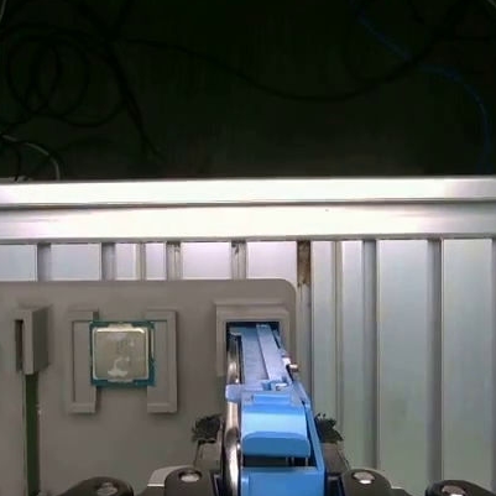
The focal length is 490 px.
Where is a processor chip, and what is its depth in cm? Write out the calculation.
Position in the image: (120, 344)
Endpoints: (121, 322), (121, 384)
Size in the image = 384 - 322 = 62 px
True size ~ 3.6 cm
Depth = focal length * true size / size in the image = 490 * 3.6 / 62 = 28.5 cm
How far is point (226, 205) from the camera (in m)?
0.298
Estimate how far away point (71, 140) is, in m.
1.124
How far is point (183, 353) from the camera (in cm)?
28.9
